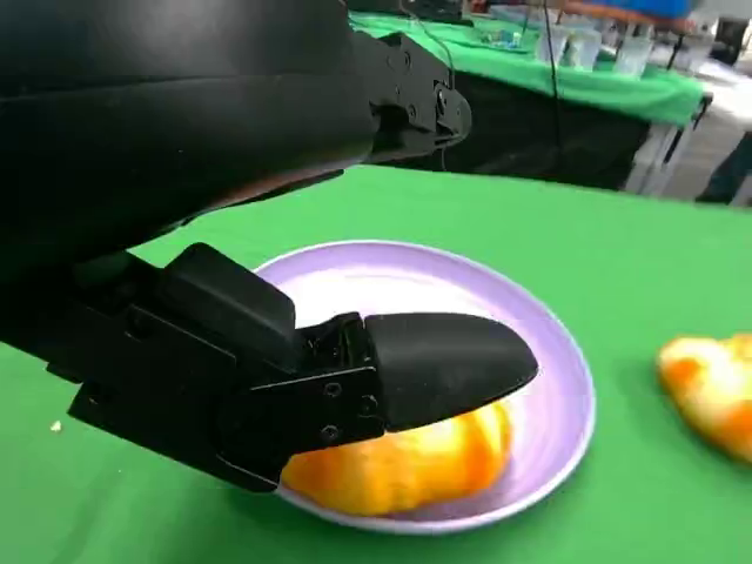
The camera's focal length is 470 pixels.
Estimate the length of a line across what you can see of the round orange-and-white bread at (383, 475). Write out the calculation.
True size ≈ 8.4 cm
Edge pixels: (306, 497), (512, 441)
Size in pixels = √((512 - 306)² + (497 - 441)²) = 213 px
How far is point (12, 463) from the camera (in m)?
0.182
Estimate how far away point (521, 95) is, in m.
0.808
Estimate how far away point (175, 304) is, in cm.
9.1
